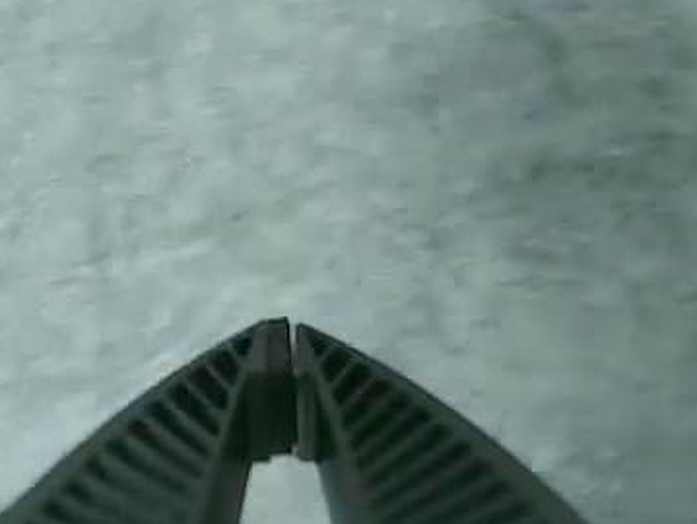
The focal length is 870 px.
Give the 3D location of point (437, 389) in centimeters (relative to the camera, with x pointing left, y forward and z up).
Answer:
(-2.7, 26.4, -3.8)

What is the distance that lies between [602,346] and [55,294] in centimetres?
16.7

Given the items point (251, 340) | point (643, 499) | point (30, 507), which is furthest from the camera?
point (643, 499)

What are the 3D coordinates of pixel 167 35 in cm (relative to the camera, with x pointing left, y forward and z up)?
(5.7, 27.1, 7.1)

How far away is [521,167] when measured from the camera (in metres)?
0.264

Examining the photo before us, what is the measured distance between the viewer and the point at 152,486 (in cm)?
9.7

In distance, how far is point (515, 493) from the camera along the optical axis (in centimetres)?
9.5

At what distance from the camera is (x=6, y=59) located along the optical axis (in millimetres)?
275

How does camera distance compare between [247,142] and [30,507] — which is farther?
[247,142]

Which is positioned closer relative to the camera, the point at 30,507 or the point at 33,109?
the point at 30,507

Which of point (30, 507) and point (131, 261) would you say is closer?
point (30, 507)

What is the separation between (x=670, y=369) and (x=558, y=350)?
33 millimetres

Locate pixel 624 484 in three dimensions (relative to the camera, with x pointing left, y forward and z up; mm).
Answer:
(-80, 261, -64)

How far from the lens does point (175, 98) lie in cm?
27.1

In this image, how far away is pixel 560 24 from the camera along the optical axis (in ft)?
0.862

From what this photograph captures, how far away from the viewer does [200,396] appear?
11.5 centimetres

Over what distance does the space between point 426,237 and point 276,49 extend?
75 millimetres

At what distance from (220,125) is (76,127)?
46 mm

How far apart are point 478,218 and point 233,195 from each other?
75 mm

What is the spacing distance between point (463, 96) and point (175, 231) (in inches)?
3.86

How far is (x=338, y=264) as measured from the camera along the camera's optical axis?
26.7 cm

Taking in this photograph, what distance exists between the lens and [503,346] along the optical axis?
263 millimetres

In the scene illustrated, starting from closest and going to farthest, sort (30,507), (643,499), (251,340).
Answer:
(30,507)
(251,340)
(643,499)
